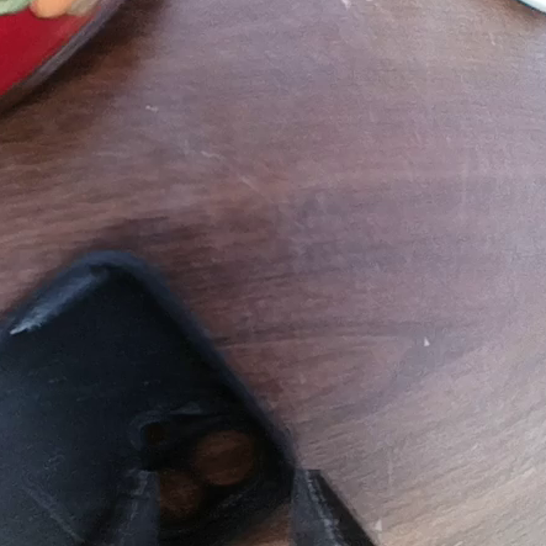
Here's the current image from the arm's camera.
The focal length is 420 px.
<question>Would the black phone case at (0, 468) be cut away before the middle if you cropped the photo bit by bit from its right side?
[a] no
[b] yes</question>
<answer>a</answer>
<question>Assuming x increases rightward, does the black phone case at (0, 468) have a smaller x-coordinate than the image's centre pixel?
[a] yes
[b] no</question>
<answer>a</answer>
